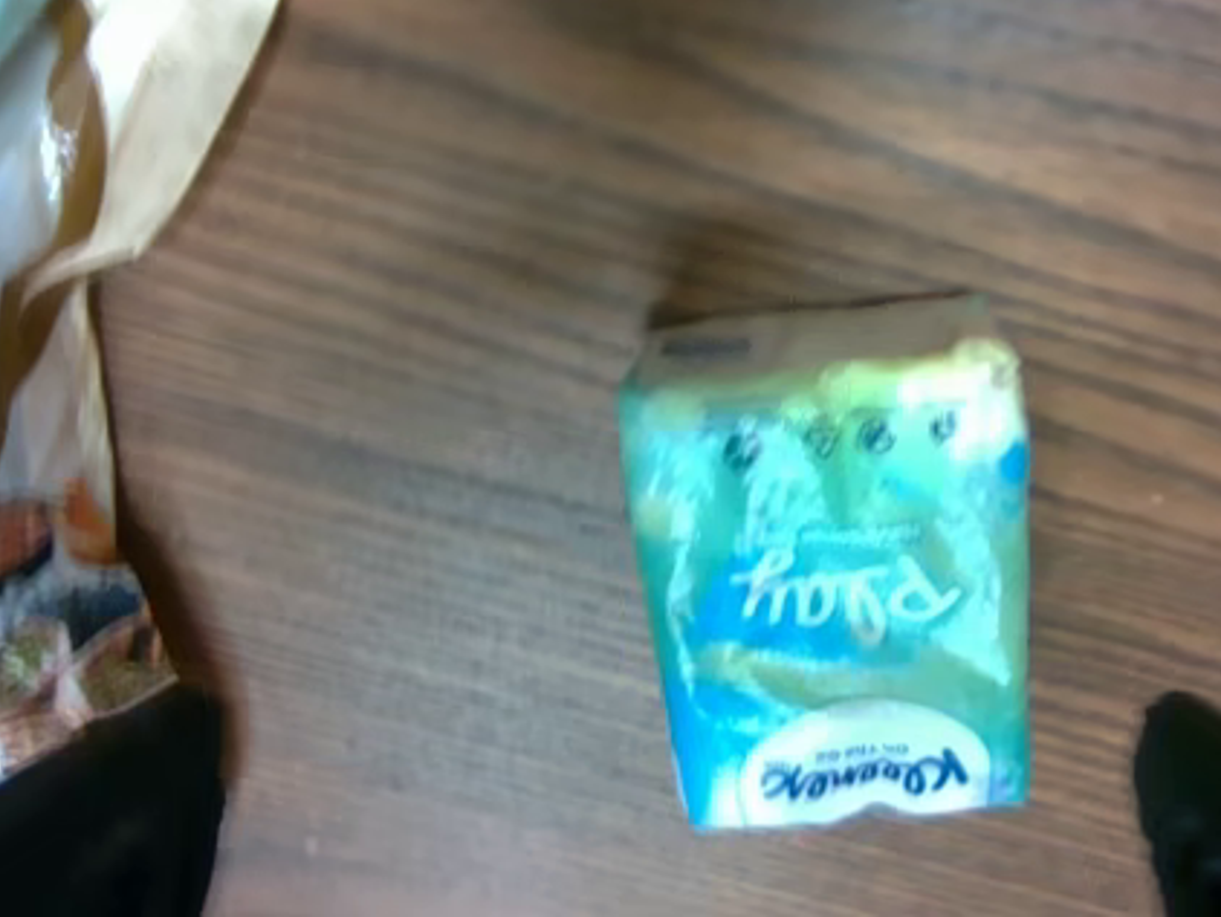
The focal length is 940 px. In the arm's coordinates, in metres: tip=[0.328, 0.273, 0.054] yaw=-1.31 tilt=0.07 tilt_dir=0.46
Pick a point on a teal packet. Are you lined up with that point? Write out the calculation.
Teal packet: pixel (823, 423)
Going straight down, the gripper lands at: (704, 639)
Offset right in the image ≈ 0.013 m
Offset up in the image ≈ 0.026 m
Image right, in the arm's axes = (cos(yaw), sin(yaw)) = (cos(-1.31), sin(-1.31)) = (0.258, -0.966)
Image up, in the arm's axes = (-sin(yaw), cos(yaw)) = (0.966, 0.258)
Move = offset right · image right + offset up · image up = 0.013 · (0.258, -0.966) + 0.026 · (0.966, 0.258) = (0.028, -0.006) m
New position = tip + move = (0.328, 0.273) + (0.028, -0.006) = (0.356, 0.267) m
Distance to move = √(0.028² + (-0.006)²) = 0.029 m
Lined up (within 0.02 m)? 0.029 ≥ 0.02, so no
